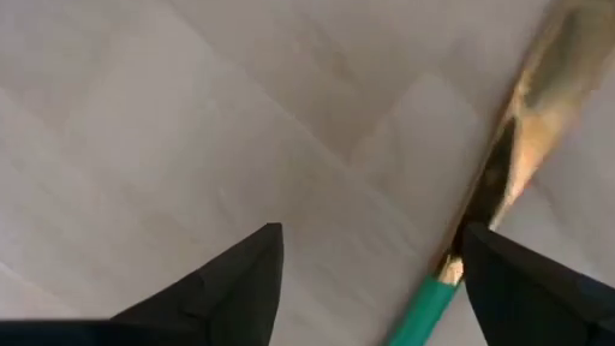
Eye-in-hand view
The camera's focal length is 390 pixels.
Q1. Looking at this photo, what's the depth of pixel column 597, row 156? Reply in plain English.
A1. 103 millimetres or so.

Q2. How far back from the lens is pixel column 101, row 238? Reply in plain English.
A2. Pixel column 101, row 238 sits about 120 millimetres away.

Q3. Need depth of pixel column 52, row 113 from the camera. Reply in plain English.
A3. Roughly 112 millimetres from the viewpoint.

Q4. is pixel column 609, row 276 further away than 60 millimetres from cam
A4. Yes

Q5. I'd like the distance from the camera to pixel column 9, row 192. Reply in plain English.
A5. Looks like 119 millimetres.

Q6. How far from pixel column 101, row 238 is pixel column 218, row 203? Reply in plain English.
A6. I get 38 millimetres.

Q7. What is the distance between the camera and pixel column 435, row 89? Reply in plain English.
A7. It's 103 millimetres away.

Q8. Tell me the distance from the viewpoint to pixel column 218, row 203. Reply in plain English.
A8. Roughly 115 millimetres.

